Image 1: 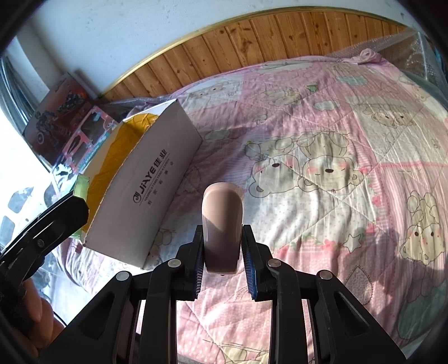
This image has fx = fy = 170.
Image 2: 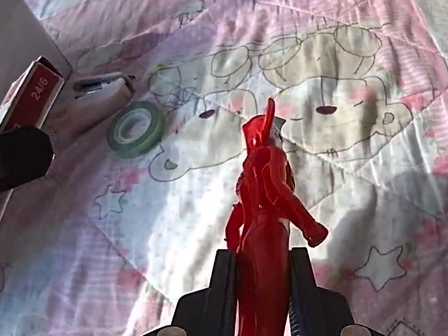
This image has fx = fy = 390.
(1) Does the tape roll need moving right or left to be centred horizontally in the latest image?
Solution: right
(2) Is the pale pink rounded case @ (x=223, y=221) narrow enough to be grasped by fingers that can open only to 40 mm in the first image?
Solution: yes
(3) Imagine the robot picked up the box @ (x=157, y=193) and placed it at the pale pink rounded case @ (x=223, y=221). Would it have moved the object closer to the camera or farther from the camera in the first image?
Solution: closer
